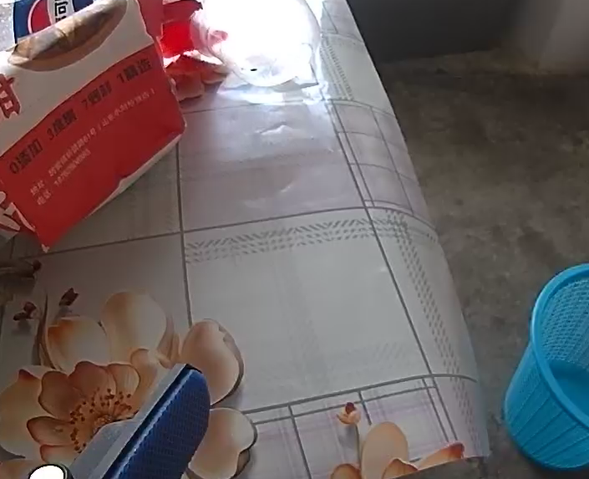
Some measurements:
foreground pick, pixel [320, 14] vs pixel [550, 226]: pixel [320, 14]
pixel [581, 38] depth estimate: 47.2 inches
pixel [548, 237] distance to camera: 33.7 inches
